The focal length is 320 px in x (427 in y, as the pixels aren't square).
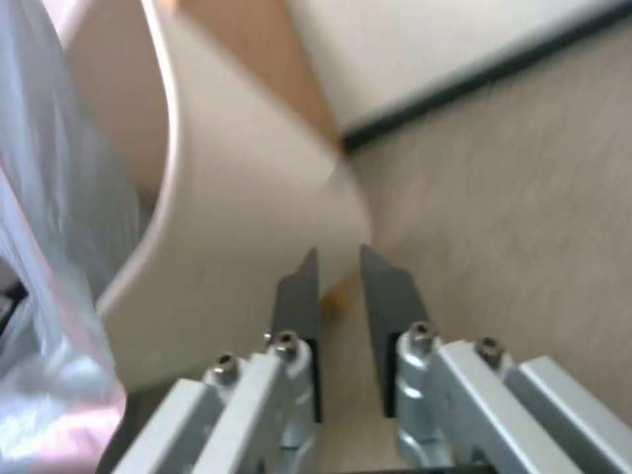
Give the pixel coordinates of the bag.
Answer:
(47, 263)

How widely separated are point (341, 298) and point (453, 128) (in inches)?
14.47

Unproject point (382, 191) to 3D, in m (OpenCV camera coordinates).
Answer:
(0.143, -0.080, 0.706)

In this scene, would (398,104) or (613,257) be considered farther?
(398,104)

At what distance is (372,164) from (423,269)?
254mm

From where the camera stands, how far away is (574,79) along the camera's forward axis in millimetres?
598

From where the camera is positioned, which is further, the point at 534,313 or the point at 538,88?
the point at 538,88

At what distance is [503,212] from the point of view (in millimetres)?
557

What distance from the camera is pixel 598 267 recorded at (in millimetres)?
456

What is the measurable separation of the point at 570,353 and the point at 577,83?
15.75 inches

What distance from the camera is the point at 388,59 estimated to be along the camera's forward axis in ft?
2.15

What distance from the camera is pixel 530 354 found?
1.468ft

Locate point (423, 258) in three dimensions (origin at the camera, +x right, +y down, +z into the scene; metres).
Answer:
(0.195, 0.026, 0.590)

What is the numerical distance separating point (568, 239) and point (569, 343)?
0.420 feet

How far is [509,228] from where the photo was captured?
1.775ft

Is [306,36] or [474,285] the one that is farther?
[306,36]

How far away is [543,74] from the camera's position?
2.092 feet

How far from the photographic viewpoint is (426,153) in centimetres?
69.4
